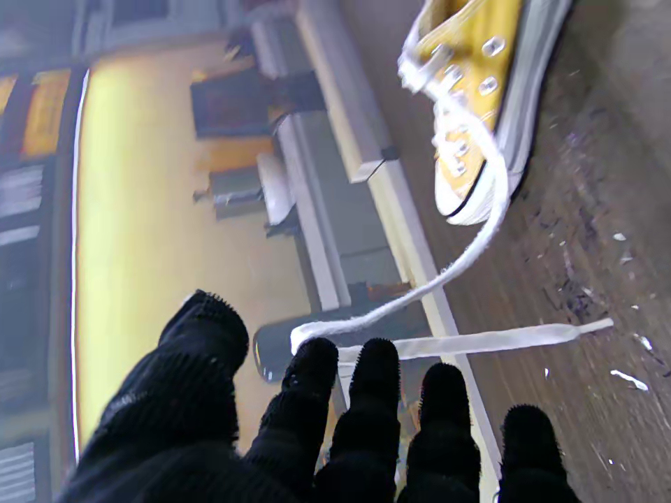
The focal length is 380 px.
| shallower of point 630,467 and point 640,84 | point 640,84 |
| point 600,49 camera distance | 0.192 m |
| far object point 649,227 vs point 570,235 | point 570,235 |
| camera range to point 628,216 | 0.190 m |
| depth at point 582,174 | 0.220 m |
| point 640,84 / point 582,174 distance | 0.059 m |
